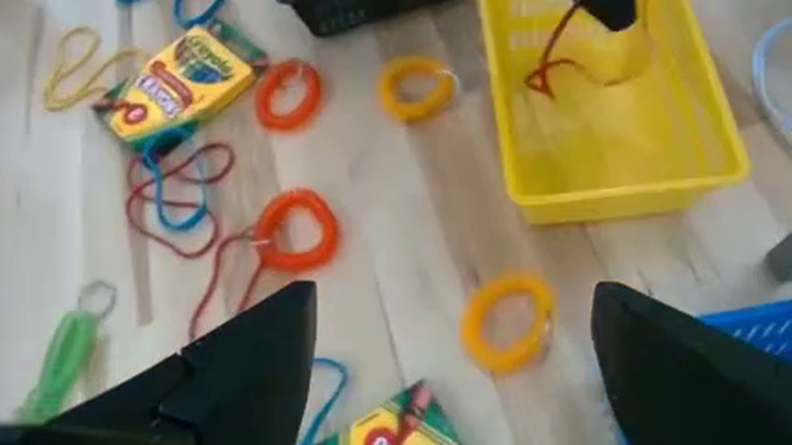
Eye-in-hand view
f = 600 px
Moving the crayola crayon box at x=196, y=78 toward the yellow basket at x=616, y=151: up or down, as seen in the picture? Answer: down
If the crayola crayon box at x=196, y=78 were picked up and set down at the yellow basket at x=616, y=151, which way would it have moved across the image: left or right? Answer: right
